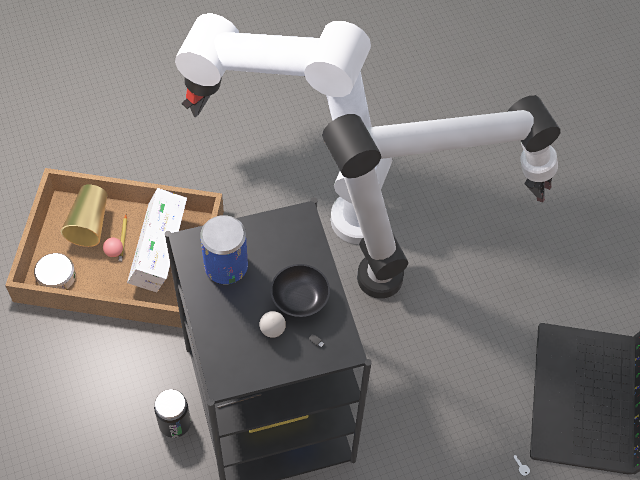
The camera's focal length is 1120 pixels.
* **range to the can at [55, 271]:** 2.40 m
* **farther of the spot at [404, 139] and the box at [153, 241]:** the box at [153, 241]
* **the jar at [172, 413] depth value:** 2.17 m
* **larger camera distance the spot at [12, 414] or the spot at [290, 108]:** the spot at [290, 108]
